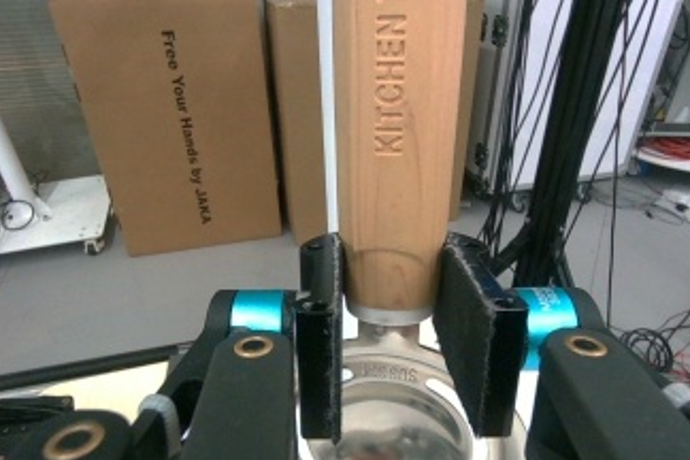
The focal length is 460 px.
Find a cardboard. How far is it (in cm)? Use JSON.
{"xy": [165, 56], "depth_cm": 152.7}
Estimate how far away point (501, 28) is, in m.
1.778
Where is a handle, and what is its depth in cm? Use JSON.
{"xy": [397, 37], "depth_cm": 8.7}
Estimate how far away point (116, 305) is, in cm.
165.7
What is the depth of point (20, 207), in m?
2.011
